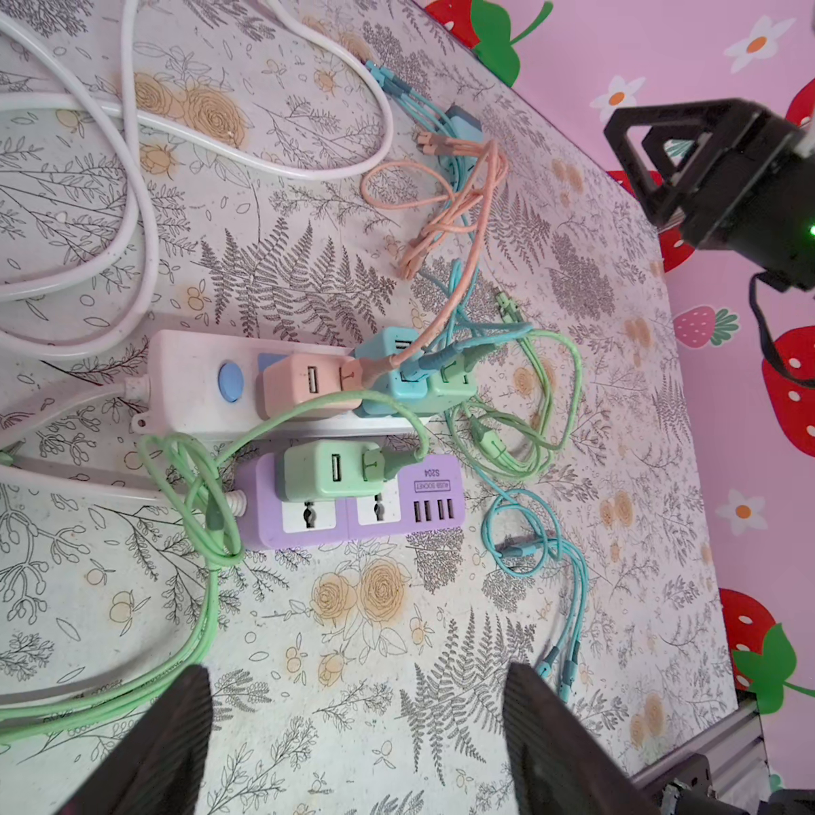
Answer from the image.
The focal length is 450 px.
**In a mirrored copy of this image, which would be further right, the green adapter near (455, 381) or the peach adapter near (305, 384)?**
The peach adapter.

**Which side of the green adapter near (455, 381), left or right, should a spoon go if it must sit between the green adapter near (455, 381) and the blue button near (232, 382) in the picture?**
Left.

